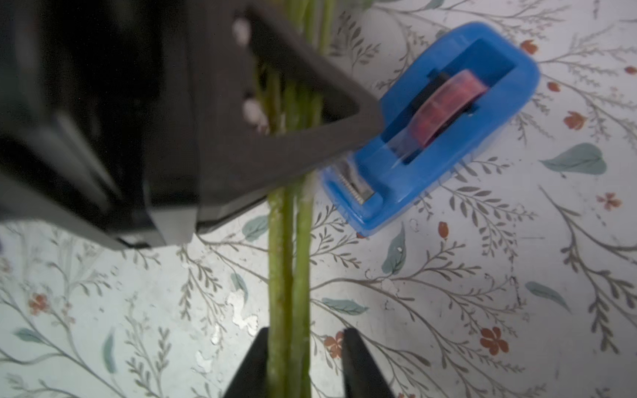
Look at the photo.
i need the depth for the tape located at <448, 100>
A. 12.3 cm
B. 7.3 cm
A
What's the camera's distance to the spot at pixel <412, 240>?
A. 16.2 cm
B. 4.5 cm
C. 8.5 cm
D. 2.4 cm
A
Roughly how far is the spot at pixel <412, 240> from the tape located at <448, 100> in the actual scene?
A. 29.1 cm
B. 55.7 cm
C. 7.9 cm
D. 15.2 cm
C
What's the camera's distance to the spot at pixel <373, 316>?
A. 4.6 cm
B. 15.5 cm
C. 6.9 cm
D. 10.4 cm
B
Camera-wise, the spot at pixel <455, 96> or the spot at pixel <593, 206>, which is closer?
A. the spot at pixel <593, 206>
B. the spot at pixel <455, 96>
B
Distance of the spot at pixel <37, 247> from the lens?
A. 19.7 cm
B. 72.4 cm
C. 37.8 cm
A
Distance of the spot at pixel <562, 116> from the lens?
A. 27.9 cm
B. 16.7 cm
B
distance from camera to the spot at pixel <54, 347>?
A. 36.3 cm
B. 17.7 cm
B
